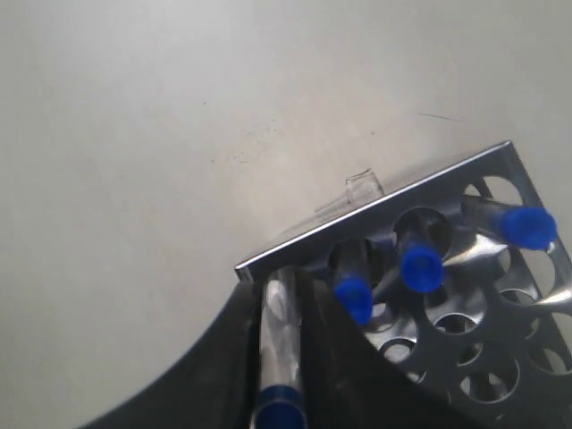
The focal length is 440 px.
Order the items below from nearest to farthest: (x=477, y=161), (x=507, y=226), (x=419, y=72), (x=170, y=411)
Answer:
(x=170, y=411) < (x=507, y=226) < (x=477, y=161) < (x=419, y=72)

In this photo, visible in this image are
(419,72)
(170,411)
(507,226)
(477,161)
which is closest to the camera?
(170,411)

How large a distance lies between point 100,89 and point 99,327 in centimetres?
13.6

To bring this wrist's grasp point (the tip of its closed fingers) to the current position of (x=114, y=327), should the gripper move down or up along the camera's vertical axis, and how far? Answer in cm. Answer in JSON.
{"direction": "down", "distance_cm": 4.2}

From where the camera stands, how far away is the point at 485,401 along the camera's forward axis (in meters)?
0.157

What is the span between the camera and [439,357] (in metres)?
0.157

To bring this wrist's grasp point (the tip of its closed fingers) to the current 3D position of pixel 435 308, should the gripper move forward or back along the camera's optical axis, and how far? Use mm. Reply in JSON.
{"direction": "forward", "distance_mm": 39}

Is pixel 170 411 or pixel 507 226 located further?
pixel 507 226

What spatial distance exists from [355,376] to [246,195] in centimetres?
17.9

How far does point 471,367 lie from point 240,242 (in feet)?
0.432

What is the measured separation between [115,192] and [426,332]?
18.3cm

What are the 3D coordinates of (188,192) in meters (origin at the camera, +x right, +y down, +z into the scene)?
(-0.055, -0.002, 0.250)

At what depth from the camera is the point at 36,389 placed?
0.254m

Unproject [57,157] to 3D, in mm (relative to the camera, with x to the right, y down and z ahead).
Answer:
(-132, -22, 257)

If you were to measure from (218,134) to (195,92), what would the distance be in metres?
0.028

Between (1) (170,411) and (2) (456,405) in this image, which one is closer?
(1) (170,411)

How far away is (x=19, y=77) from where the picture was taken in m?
0.260

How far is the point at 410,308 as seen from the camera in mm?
158

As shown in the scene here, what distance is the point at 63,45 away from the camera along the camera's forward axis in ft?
0.849

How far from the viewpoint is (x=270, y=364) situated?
0.300ft

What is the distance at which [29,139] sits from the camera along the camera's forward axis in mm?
258

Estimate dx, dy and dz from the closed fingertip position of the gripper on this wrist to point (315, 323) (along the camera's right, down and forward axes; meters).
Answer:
(0.007, -0.005, -0.027)

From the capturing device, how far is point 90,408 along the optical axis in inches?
9.89

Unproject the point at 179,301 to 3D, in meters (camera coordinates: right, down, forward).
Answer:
(-0.060, 0.059, 0.249)

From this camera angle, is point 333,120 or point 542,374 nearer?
point 542,374

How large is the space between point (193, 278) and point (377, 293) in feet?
0.405

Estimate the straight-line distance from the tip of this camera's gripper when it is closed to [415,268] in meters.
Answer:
0.040
